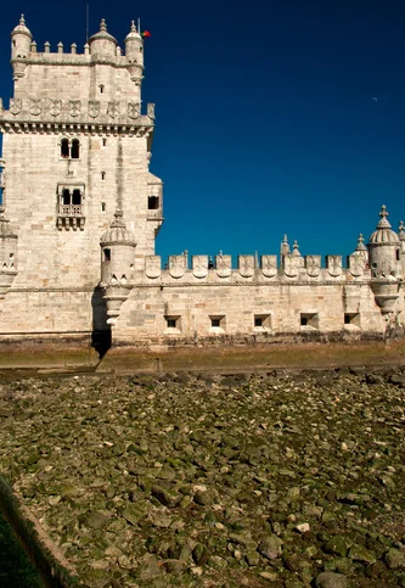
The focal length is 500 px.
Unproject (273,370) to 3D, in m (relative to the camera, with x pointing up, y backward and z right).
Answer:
(-3.17, -20.60, 2.92)

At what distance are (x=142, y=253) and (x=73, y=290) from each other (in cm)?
384

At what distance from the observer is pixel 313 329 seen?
22080 millimetres

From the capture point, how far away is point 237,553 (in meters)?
6.90

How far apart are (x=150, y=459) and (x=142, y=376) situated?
9.16m

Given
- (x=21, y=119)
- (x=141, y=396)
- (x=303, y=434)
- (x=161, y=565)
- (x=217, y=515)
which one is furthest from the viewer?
(x=21, y=119)

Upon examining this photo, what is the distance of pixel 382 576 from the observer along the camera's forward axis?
6.42 meters

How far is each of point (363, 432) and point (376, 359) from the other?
1031 cm

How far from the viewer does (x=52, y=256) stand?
24.3 metres

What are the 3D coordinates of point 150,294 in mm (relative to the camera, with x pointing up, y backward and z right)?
(2, -21036, -2215)

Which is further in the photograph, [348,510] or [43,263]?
[43,263]

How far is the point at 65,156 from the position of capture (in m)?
24.8

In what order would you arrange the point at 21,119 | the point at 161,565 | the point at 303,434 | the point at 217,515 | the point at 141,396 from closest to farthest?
the point at 161,565
the point at 217,515
the point at 303,434
the point at 141,396
the point at 21,119

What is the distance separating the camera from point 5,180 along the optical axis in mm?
24127

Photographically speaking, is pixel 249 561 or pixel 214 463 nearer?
pixel 249 561

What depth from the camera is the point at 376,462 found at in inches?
393

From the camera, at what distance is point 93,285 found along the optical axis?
80.6 feet

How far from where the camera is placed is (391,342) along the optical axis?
22537 mm

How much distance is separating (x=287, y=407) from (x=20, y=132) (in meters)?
18.7

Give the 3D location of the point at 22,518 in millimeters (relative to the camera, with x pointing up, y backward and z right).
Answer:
(-3701, -8266, -2978)

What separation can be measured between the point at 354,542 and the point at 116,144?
21993 millimetres

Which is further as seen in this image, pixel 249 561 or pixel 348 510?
pixel 348 510

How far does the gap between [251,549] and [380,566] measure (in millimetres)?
1708
